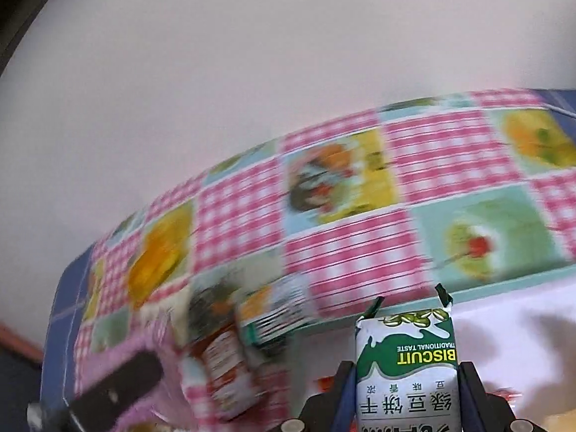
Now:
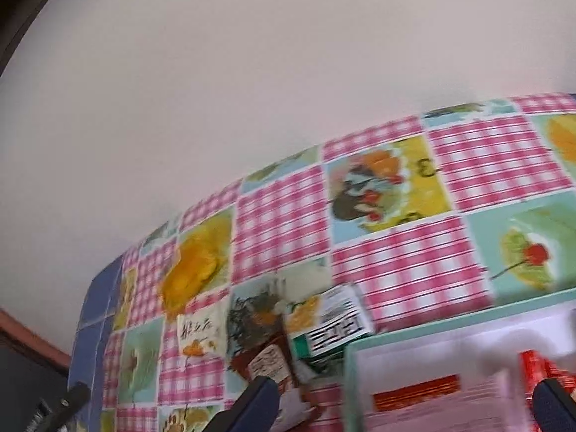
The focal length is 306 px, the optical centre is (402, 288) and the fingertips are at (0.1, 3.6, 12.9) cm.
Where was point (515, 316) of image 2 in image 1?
[453, 306]
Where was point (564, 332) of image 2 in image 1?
[504, 323]
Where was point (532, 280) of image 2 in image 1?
[474, 271]
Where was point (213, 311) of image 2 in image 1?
[175, 300]
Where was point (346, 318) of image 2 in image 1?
[292, 306]
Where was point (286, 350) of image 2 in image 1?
[237, 337]
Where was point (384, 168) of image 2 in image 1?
[338, 161]
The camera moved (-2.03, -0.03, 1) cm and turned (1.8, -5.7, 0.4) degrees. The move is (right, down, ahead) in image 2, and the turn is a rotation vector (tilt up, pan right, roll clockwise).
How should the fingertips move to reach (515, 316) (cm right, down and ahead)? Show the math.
In image 1: (453, 306)
Lens distortion: too large to triangulate
Depth by eye ≈ 21.1 cm
Right of the camera ≈ 8.2 cm
Down from the camera ≈ 2.0 cm
From the fingertips = (right, down, depth) - fingertips = (8.2, 2.0, 21.1) - (0.1, 3.6, 12.9) = (8.1, -1.6, 8.2) cm
Between the fingers? no
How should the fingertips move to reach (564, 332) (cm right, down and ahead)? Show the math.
In image 1: (504, 323)
Lens distortion: too large to triangulate
Depth by eye ≈ 19.9 cm
Right of the camera ≈ 11.8 cm
Down from the camera ≈ 3.2 cm
From the fingertips = (right, down, depth) - fingertips = (11.8, 3.2, 19.9) - (0.1, 3.6, 12.9) = (11.7, -0.4, 7.0) cm
Between the fingers? no
